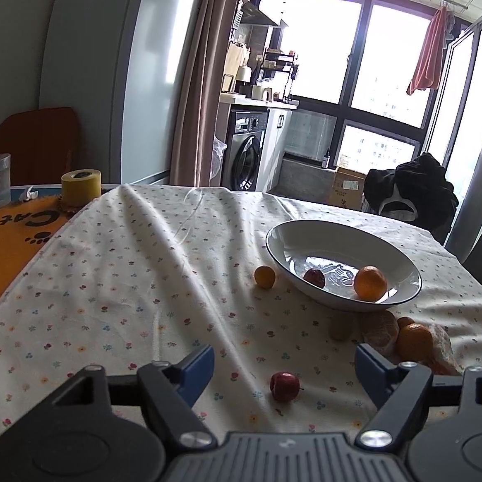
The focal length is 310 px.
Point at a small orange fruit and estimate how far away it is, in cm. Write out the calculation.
Location: (370, 286)
Opposite edges: (356, 293), (383, 275)
Span in the image = √((383 - 356)² + (293 - 275)²) = 32 px
Physical span ≈ 3.9 cm
Depth = focal length · physical span / span in the image = 310 · 3.9 / 32 = 37.8 cm
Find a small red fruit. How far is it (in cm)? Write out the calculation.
Location: (285, 385)
Opposite edges: (269, 387), (300, 387)
Span in the image = 300 - 269 = 31 px
Physical span ≈ 2.4 cm
Depth = focal length · physical span / span in the image = 310 · 2.4 / 31 = 24.0 cm
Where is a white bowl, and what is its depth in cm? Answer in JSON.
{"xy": [336, 249], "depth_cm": 45.8}
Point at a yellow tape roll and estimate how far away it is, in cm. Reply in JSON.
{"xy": [81, 185], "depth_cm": 44.0}
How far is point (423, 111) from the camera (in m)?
2.386
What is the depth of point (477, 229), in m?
1.256
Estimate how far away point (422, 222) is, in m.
1.285
